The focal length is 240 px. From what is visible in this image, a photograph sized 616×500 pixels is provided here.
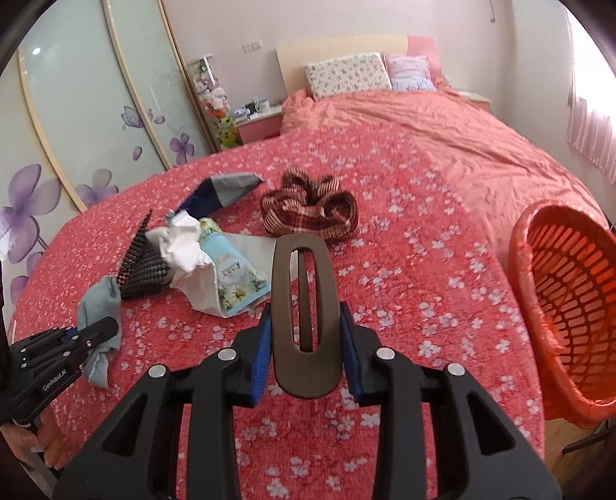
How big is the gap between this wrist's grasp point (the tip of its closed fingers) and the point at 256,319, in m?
0.045

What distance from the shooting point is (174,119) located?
143.3cm

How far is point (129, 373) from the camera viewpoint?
0.136 meters

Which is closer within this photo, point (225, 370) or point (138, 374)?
point (225, 370)

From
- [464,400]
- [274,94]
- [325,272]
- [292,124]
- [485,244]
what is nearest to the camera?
[464,400]

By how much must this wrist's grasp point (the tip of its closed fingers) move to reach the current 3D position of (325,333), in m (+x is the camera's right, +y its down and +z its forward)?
(0.007, -0.001, -0.029)

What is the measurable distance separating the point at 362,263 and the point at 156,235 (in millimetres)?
187

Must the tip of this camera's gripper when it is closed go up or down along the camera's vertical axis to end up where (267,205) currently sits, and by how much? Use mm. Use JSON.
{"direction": "up", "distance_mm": 74}

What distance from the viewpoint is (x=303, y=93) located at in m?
1.563

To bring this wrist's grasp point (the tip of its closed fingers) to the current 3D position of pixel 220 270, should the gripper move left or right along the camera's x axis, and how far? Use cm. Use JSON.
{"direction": "left", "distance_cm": 6.6}

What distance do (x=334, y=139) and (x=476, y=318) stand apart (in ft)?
1.024

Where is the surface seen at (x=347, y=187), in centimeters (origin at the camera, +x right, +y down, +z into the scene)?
(4.1, -6.7, 23.8)

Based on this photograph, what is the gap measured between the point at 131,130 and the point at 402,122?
1.558 metres

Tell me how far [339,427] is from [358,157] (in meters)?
0.282

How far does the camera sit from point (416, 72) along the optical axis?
1.394 m

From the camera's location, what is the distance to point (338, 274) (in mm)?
167

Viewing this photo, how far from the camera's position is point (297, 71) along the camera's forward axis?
1.542m

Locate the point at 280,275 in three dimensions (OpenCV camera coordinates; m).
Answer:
(-0.014, 0.012, 0.120)

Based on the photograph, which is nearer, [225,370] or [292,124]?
[225,370]

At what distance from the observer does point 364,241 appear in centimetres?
18.3

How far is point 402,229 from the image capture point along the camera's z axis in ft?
0.603

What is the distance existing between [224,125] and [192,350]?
2.095 meters

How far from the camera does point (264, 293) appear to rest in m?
0.158

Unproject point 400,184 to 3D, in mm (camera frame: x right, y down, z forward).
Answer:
(95, -69, 225)

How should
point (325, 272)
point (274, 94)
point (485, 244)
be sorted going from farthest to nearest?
point (274, 94)
point (485, 244)
point (325, 272)

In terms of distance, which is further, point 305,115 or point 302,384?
point 305,115

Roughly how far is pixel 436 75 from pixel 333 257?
7.549 feet
